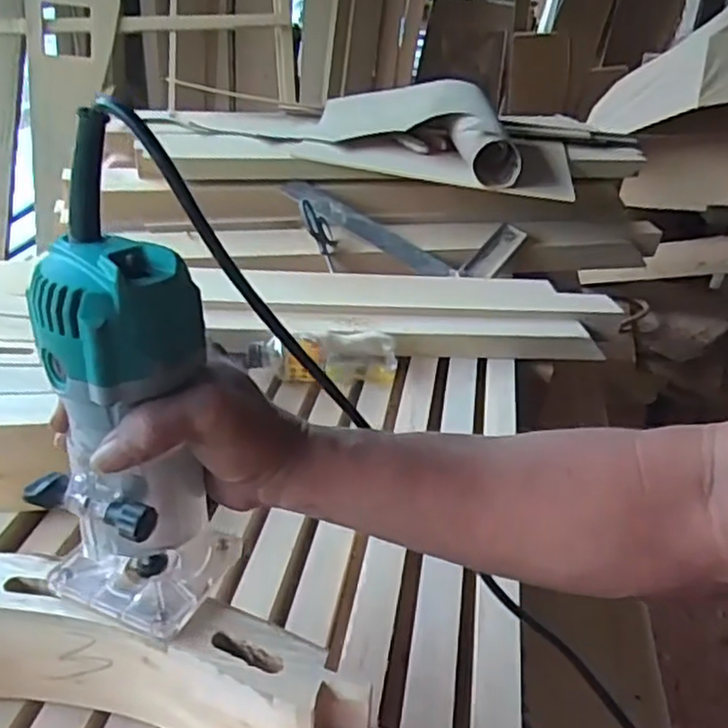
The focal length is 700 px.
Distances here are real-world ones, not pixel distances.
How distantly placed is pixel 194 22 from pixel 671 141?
3.864ft

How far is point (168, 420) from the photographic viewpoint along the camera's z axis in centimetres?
34.1

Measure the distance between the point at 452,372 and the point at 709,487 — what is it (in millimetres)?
471

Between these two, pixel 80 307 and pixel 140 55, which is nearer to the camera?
pixel 80 307

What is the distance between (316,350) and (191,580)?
0.40 m

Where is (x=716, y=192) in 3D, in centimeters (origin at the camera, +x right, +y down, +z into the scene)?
(81.3, -39.6, 162.2)

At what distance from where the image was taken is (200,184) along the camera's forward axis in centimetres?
104.2

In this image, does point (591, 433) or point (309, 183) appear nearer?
point (591, 433)

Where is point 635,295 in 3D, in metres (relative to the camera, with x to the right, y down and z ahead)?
(0.681, -0.173, 1.763)

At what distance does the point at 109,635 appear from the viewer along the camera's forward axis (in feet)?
1.35

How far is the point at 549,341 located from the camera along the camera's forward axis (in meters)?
0.87

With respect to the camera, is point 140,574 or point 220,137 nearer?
point 140,574

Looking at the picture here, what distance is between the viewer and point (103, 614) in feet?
1.34

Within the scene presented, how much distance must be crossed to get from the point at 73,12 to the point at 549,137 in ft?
4.30

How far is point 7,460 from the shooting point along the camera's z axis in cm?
56.6

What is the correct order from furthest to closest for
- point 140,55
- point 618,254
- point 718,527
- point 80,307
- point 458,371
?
1. point 140,55
2. point 618,254
3. point 458,371
4. point 718,527
5. point 80,307

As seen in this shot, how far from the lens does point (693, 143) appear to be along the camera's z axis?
1.45m

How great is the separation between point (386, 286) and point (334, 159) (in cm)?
29.1

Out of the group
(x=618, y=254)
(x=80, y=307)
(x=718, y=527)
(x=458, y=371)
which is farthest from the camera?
(x=618, y=254)

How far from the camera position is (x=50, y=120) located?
68.59 inches

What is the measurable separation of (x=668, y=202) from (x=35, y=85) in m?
1.54

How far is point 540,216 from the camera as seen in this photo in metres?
1.17

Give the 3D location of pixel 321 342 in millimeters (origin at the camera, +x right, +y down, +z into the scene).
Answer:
(-48, -24, 793)
